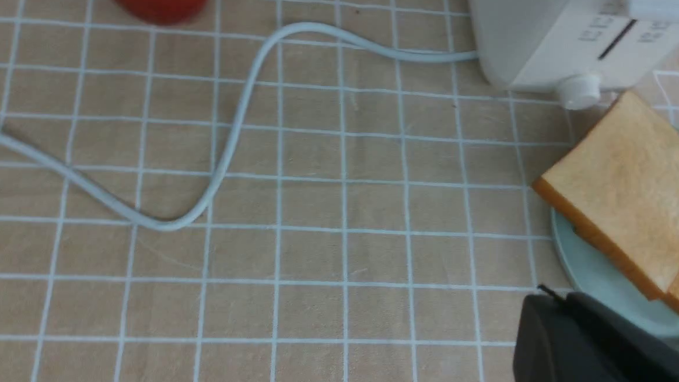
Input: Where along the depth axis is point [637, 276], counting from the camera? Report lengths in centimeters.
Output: Around 37.6cm.
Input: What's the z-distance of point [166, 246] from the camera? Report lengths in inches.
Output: Point [166, 246] sits about 14.5in away.
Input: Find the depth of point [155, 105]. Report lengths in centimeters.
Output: It's 40.2cm away.
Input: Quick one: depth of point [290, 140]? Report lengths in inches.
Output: I'd estimate 16.1in.
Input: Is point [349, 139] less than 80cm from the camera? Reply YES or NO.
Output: YES
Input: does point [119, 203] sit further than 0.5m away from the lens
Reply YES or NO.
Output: NO
